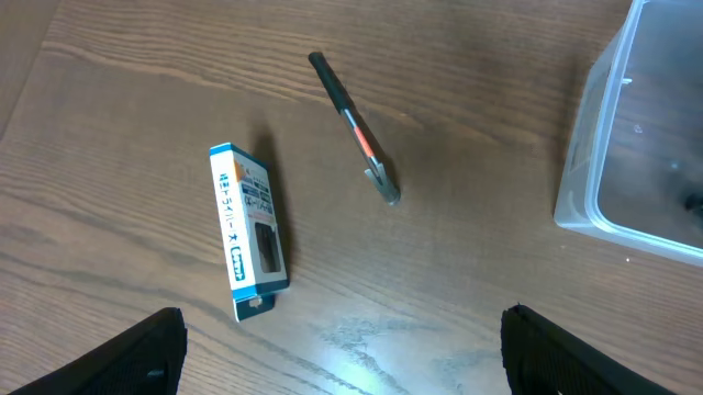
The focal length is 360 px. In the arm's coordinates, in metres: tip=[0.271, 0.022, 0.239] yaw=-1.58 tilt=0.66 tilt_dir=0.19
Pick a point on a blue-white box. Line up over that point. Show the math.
Blue-white box: at (247, 232)
Where the gripper would land: (392, 282)
Error right in the picture ≈ -0.114 m
Error up in the picture ≈ 0.042 m
Picture right, in the arm's axes = (cos(yaw), sin(yaw)) = (cos(-1.58), sin(-1.58)) = (-0.009, -1.000)
Picture up, in the arm's axes = (-sin(yaw), cos(yaw)) = (1.000, -0.009)
Move = error right × picture right + error up × picture up = -0.114 × (-0.009, -1.000) + 0.042 × (1.000, -0.009) = (0.043, 0.114) m
New position = tip + move = (0.271, 0.022) + (0.043, 0.114) = (0.314, 0.136) m
Distance to move = √(0.043² + 0.114²) = 0.122 m
Lined up before the move (within 0.02 m)? 0.122 ≥ 0.02, so no
